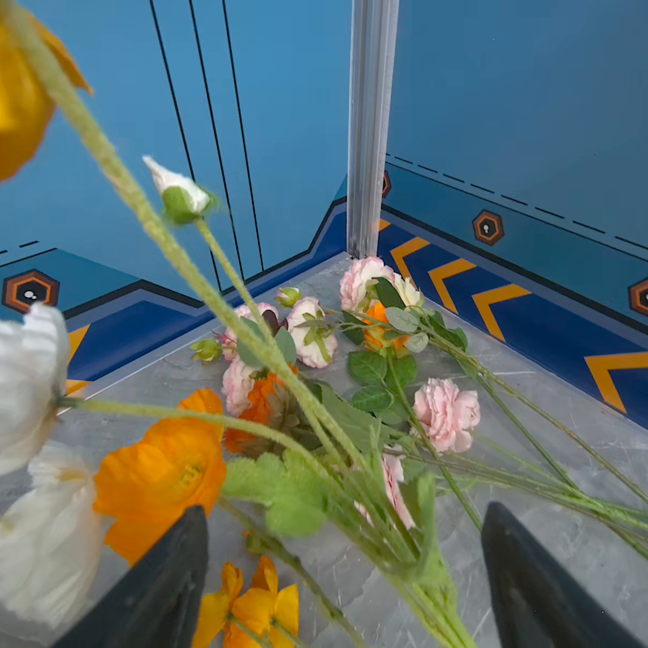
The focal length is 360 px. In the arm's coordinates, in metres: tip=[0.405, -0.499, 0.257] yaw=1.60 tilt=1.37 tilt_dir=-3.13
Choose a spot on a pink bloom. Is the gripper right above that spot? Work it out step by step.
Pink bloom: pixel (444, 406)
Where the gripper would land: below the picture
Offset right in the picture ≈ 0.106 m
Offset up in the picture ≈ 0.181 m
Picture right, in the arm's axes = (cos(yaw), sin(yaw)) = (cos(1.60), sin(1.60)) = (-0.029, 1.000)
Picture up, in the arm's axes = (-sin(yaw), cos(yaw)) = (-1.000, -0.029)
Move = offset right × picture right + offset up × picture up = 0.106 × (-0.029, 1.000) + 0.181 × (-1.000, -0.029) = (-0.184, 0.101) m
New position = tip + move = (0.405, -0.499) + (-0.184, 0.101) = (0.221, -0.398) m
Distance to move = √((-0.184)² + 0.101²) = 0.210 m
Lined up (within 0.02 m)? 0.210 ≥ 0.02, so no
